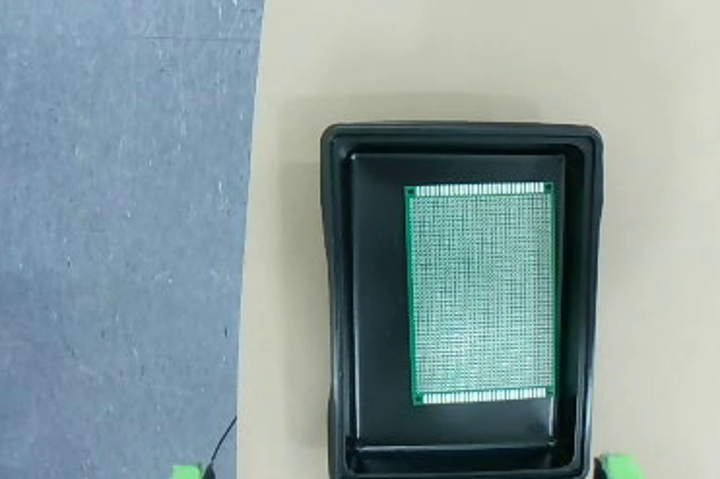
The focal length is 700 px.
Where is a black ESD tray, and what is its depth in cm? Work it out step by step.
Location: (391, 443)
Opposite edges: (330, 307), (594, 307)
Size in the image = 594 − 330 = 264 px
Real size ≈ 13.2 cm
Distance = focal length × real size / size in the image = 700 × 13.2 / 264 = 35.0 cm
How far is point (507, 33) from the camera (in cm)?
35.7
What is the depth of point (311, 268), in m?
0.369
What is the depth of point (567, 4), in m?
0.355
